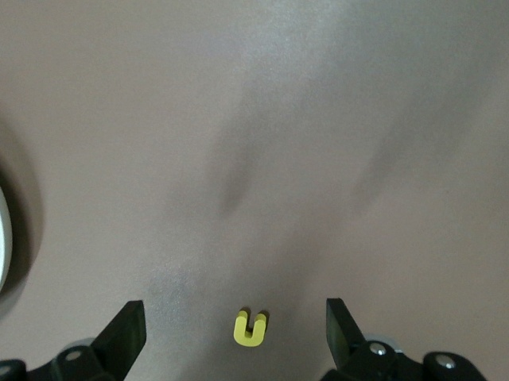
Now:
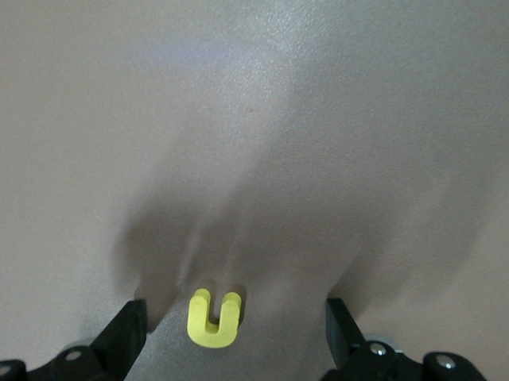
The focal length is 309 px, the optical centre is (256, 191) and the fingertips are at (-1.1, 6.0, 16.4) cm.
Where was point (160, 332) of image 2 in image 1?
[213, 334]
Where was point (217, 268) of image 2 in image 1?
[251, 290]
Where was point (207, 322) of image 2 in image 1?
[245, 330]
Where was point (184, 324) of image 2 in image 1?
[231, 331]
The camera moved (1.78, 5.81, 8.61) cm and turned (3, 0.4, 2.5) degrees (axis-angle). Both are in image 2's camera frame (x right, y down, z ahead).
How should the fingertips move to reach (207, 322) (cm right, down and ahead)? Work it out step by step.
Match in image 1: (245, 330)
Lens distortion: small
With the camera's turn undone = (245, 330) rotated by (-3, -0.4, -2.5) degrees = (249, 350)
Shift in x = 249 - 207 = 42 px
Pixels from centre = 249 - 256 = -7 px
Depth = (focal length * move right - pixels from centre * move ahead) / shift = (309 * 1.78 - (-7) * 8.61) / 42 = (550.02 - (-60.27)) / 42 = 610.29 / 42 = 14.5 cm
Right of the camera = (x - centre x) * depth / focal length = (207 - 256) * 14.5 / 309 = -2.3 cm
Down from the camera = (y - centre y) * depth / focal length = (322 - 191) * 14.5 / 309 = 6.1 cm
Offset = (right, down, depth) - fingertips = (-2.3, 6.1, 14.5) - (-1.1, 6.0, 16.4) = (-1.2, 0.1, -1.9) cm
Would closing now pinch that exact spot? yes
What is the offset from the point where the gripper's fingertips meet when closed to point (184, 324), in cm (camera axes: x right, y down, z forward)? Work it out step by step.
Match in image 1: (231, 331)
Lens distortion: small
With the camera's turn undone = (231, 331) rotated by (-3, -0.4, -2.5) degrees = (235, 352)
Shift in x = 235 - 184 = 51 px
Pixels from centre = 235 - 256 = -21 px
Depth = (focal length * move right - pixels from centre * move ahead) / shift = (309 * 1.78 - (-21) * 8.61) / 51 = (550.02 - (-180.81)) / 51 = 730.83 / 51 = 14.3 cm
Right of the camera = (x - centre x) * depth / focal length = (184 - 256) * 14.3 / 309 = -3.3 cm
Down from the camera = (y - centre y) * depth / focal length = (324 - 191) * 14.3 / 309 = 6.2 cm
Offset = (right, down, depth) - fingertips = (-3.3, 6.2, 14.3) - (-1.1, 6.0, 16.4) = (-2.2, 0.2, -2.1) cm
Would closing now pinch that exact spot? maybe
